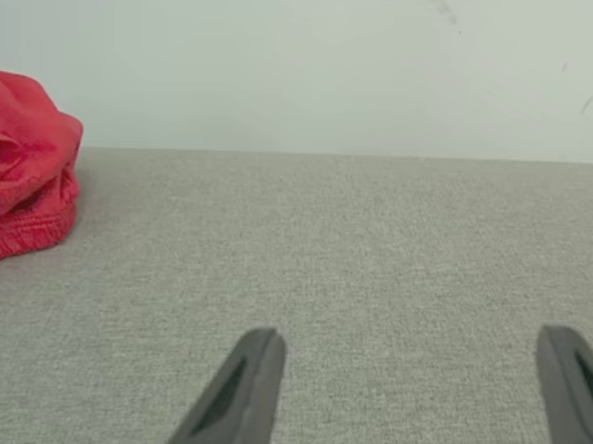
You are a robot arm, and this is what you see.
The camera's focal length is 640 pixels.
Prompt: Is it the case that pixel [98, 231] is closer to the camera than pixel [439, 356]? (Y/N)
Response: N

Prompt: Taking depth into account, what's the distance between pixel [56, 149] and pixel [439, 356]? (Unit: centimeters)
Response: 20.4 cm

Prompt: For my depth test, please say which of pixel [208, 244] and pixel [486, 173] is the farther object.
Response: pixel [486, 173]

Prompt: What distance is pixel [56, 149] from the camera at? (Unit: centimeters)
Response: 32.1 cm

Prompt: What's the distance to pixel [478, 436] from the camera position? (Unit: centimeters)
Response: 21.3 cm

